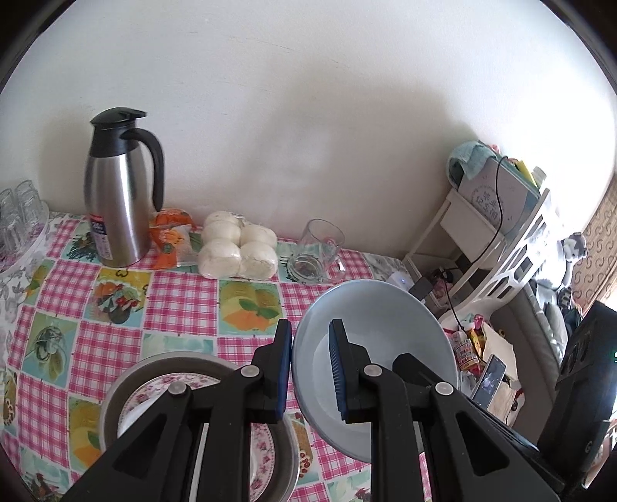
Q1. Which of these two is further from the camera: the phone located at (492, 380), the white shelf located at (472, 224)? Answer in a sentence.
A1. The white shelf is deeper.

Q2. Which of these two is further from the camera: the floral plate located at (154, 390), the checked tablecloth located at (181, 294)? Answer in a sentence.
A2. The checked tablecloth is deeper.

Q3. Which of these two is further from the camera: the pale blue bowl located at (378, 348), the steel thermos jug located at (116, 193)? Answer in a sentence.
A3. The steel thermos jug is deeper.

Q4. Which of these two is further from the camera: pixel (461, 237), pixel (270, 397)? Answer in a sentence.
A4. Pixel (461, 237) is deeper.

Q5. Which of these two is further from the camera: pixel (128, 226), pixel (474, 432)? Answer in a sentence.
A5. Pixel (128, 226) is deeper.

